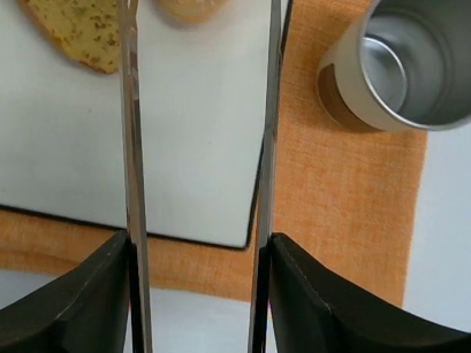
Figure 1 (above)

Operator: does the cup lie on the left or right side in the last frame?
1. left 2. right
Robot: 2. right
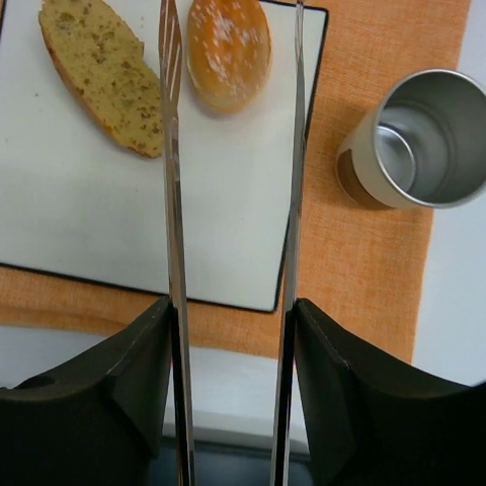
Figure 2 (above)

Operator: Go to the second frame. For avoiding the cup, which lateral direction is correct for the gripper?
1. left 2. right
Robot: 1. left
